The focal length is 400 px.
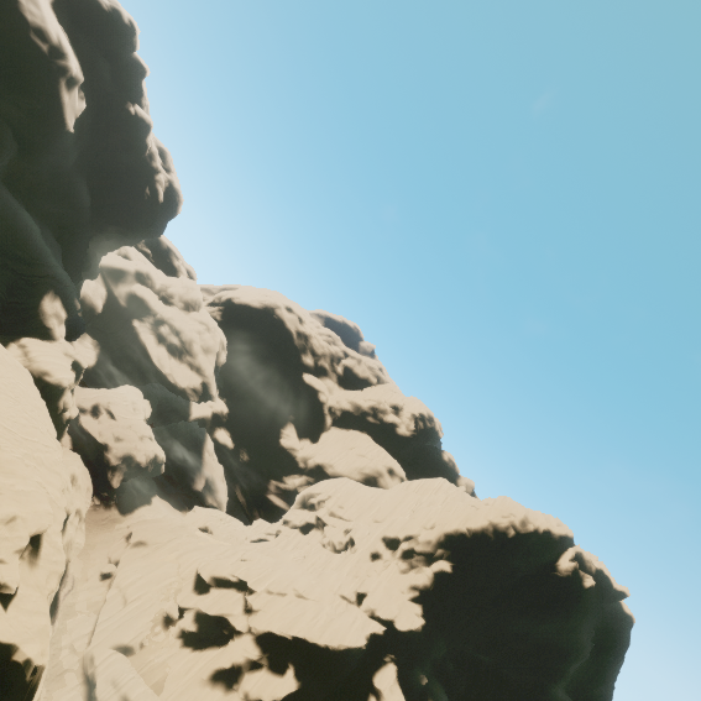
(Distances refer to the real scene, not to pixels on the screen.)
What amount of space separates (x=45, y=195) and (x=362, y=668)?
193ft

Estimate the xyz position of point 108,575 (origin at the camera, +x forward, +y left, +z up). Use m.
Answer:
(42.15, 24.77, -22.98)

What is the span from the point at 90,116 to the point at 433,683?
2792 inches

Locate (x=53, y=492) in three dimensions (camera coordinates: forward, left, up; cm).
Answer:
(2630, 1898, -906)

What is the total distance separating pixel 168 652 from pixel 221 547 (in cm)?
1674

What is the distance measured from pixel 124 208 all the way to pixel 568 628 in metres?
74.9

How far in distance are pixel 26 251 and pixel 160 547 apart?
34.7 metres

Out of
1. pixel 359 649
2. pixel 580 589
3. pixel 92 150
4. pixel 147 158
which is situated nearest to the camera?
pixel 359 649

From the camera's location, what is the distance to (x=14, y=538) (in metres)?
21.0

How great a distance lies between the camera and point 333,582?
43.5 m

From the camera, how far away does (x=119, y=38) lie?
48439 mm

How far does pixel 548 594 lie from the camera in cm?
4100

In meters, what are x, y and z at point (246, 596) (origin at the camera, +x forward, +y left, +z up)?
(39.23, 9.92, -23.61)

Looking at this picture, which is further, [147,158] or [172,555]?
[147,158]

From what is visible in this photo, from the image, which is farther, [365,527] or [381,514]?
[381,514]

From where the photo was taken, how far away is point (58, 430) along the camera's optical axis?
4183cm

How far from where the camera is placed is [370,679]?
35803mm

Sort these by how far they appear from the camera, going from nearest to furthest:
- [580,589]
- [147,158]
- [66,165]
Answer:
[580,589] → [66,165] → [147,158]

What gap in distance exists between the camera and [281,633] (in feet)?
114

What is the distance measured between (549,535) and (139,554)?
149ft

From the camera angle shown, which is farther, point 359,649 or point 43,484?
point 359,649

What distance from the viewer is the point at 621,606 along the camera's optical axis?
49.7 metres

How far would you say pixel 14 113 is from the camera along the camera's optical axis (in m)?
36.8
